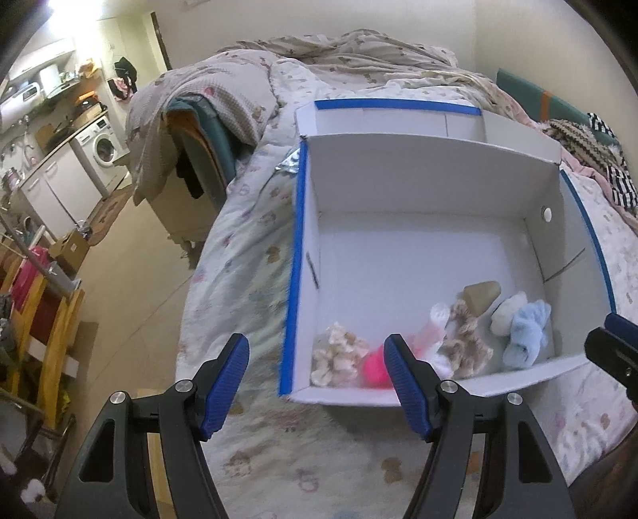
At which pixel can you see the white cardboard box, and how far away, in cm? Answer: [419, 168], 23.9 cm
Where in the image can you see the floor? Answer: [132, 255]
